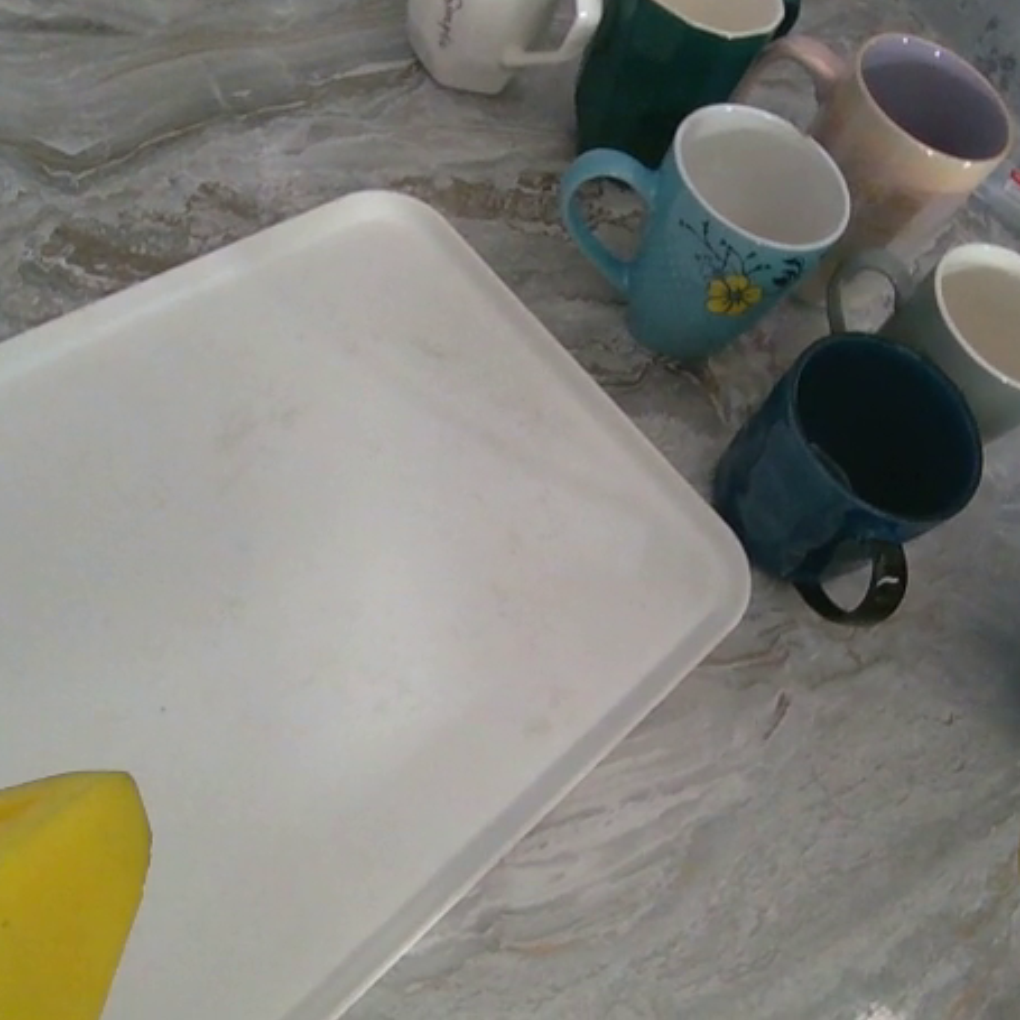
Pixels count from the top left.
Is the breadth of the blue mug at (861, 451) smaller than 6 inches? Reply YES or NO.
YES.
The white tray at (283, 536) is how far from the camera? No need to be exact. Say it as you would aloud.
Fourteen inches.
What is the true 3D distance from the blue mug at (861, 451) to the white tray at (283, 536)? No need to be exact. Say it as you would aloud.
Ten inches.
